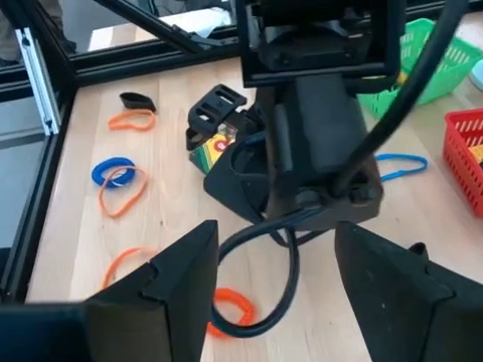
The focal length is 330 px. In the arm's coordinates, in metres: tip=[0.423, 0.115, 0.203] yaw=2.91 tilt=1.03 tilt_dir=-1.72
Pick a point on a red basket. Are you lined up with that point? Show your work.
Red basket: at (480, 126)
Where the gripper would land if lowered straight down: (295, 356)
Gap right in the image ~ 0.226 m
Gap up in the image ~ 0.220 m
Image right, in the arm's axes = (cos(yaw), sin(yaw)) = (cos(2.91), sin(2.91)) = (-0.973, 0.230)
Image up, in the arm's axes = (-sin(yaw), cos(yaw)) = (-0.230, -0.973)
Move = gap right * image right + gap up * image up = 0.226 * (-0.973, 0.230) + 0.220 * (-0.230, -0.973) = (-0.270, -0.162) m
New position = tip + move = (0.423, 0.115) + (-0.270, -0.162) = (0.153, -0.047) m
Distance to move = sqrt((-0.270)**2 + (-0.162)**2) = 0.315 m
Lined up (within 0.02 m)? 0.315 >= 0.02, so no
